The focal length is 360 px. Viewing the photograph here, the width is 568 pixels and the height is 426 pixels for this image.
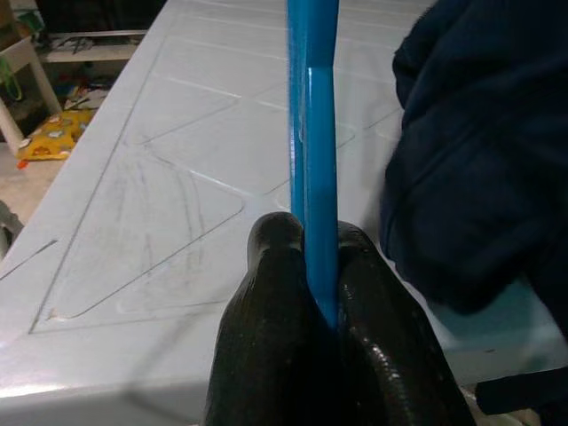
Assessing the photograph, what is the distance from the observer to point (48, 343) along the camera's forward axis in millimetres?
134

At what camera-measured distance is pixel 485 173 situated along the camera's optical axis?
4.82 inches

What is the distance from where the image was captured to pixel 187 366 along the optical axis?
0.128 meters

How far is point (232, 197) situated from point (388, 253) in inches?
3.56

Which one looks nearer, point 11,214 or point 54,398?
point 54,398

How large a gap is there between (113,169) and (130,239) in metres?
0.069

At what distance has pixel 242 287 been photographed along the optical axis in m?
0.070

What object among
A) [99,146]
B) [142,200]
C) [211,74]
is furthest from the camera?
[211,74]

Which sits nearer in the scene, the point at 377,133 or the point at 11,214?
the point at 377,133

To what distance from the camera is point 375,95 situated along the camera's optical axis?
12.29 inches

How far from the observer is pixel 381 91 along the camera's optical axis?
319mm

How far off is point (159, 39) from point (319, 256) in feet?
1.575

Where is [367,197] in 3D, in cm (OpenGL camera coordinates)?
(4.4, 0.8, -20.3)

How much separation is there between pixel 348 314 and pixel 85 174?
0.209 metres

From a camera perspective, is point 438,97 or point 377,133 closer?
point 438,97

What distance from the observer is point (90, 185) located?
0.688 feet

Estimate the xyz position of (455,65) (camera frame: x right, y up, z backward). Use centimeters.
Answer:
(6.7, 5.9, -14.5)

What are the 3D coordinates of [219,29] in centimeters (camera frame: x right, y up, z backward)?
(-9.4, 24.8, -49.3)

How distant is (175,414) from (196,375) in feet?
0.068

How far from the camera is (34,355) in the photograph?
130 mm

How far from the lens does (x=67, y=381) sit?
0.402 feet

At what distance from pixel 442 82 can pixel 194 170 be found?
5.63 inches

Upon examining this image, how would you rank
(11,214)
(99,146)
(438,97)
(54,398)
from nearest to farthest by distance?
1. (54,398)
2. (438,97)
3. (99,146)
4. (11,214)
